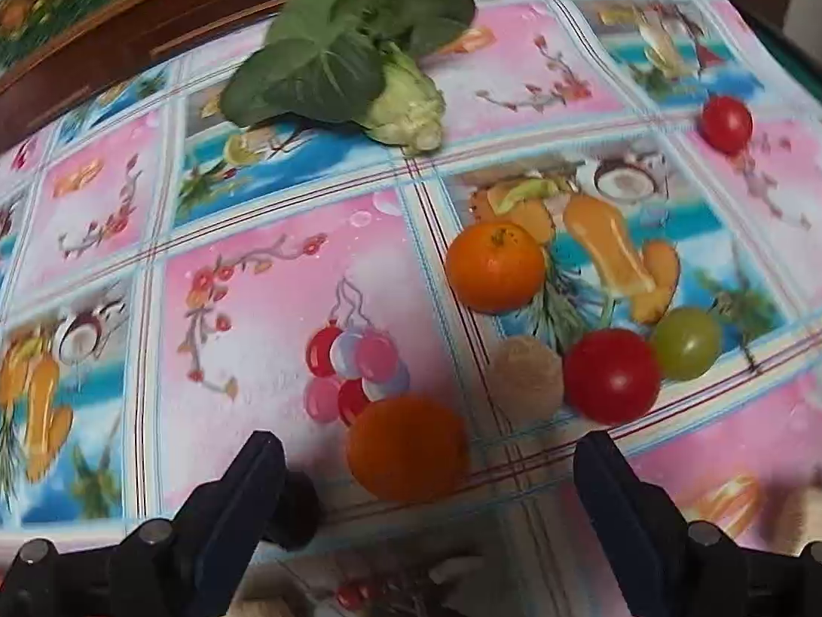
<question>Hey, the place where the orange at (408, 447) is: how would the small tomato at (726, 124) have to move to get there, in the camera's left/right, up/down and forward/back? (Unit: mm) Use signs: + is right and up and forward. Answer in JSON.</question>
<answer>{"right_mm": -162, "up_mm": -134, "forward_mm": -75}</answer>
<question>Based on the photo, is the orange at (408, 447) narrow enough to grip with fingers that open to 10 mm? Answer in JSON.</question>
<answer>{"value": false}</answer>
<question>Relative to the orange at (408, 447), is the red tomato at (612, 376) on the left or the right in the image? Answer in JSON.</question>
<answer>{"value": "right"}</answer>
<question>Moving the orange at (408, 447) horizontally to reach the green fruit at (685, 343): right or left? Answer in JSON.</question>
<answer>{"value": "right"}</answer>
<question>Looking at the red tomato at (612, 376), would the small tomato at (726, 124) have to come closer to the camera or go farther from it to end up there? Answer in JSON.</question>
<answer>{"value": "closer"}</answer>
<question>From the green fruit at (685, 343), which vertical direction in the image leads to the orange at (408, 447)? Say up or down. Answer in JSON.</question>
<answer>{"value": "down"}</answer>
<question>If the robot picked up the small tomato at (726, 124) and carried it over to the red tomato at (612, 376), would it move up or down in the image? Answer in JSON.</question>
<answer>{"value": "down"}</answer>
